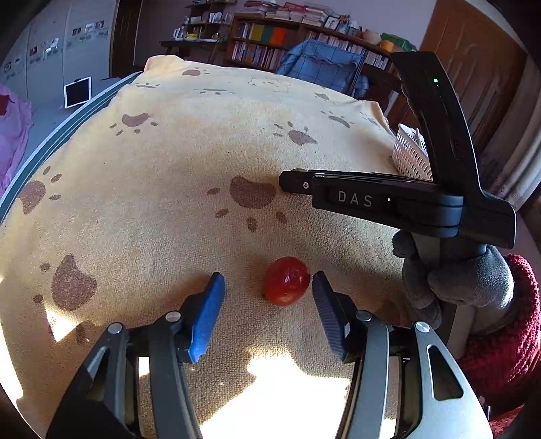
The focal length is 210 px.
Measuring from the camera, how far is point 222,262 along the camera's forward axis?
0.135m

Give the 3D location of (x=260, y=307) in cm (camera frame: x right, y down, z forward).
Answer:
(-0.5, 5.3, 12.2)

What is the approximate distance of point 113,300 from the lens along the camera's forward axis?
9.5cm

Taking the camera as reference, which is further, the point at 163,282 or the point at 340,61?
the point at 340,61

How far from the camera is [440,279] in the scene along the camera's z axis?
0.311 ft

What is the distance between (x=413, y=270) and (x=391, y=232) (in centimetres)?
9.7

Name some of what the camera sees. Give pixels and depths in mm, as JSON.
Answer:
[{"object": "white perforated basket", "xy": [411, 151], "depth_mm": 257}, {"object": "blue jacket", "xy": [321, 67], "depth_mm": 1093}, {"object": "red tomato-like fruit", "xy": [286, 285], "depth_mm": 112}, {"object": "yellow paw-print cloth", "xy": [189, 161], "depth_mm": 189}]

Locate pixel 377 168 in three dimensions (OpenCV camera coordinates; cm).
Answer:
(17.3, -8.6, 29.2)

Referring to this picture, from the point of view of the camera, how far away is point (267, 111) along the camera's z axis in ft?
0.969

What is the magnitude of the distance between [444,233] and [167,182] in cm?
19.8

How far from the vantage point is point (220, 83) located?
34.6 cm

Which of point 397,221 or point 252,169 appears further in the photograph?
point 252,169

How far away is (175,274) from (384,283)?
16.8 centimetres

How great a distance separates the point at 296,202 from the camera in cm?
19.2

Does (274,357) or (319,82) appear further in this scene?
(319,82)

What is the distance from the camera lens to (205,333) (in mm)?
76

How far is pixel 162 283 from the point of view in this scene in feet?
0.372

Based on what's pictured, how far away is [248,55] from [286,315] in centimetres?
222.8
